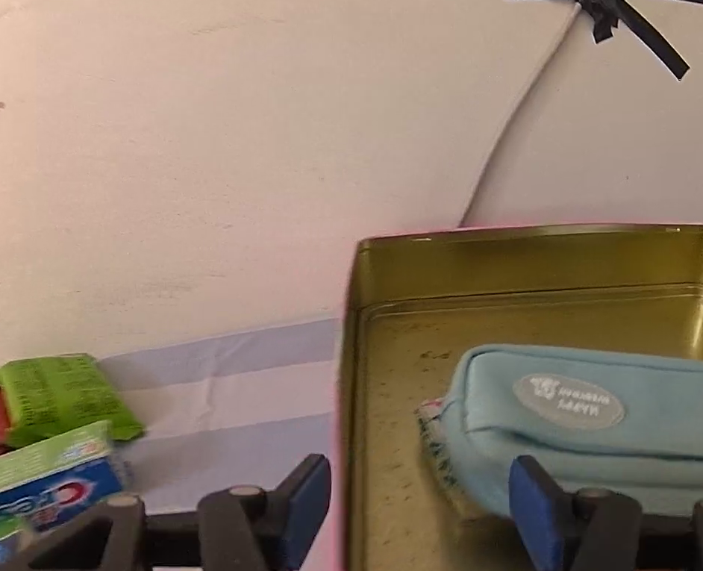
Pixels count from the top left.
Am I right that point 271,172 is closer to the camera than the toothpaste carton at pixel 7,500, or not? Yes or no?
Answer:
no
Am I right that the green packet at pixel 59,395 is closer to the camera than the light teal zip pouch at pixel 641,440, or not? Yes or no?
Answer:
no
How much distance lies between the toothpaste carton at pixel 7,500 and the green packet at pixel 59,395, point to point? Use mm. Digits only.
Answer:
85
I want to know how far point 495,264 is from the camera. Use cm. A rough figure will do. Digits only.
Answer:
40
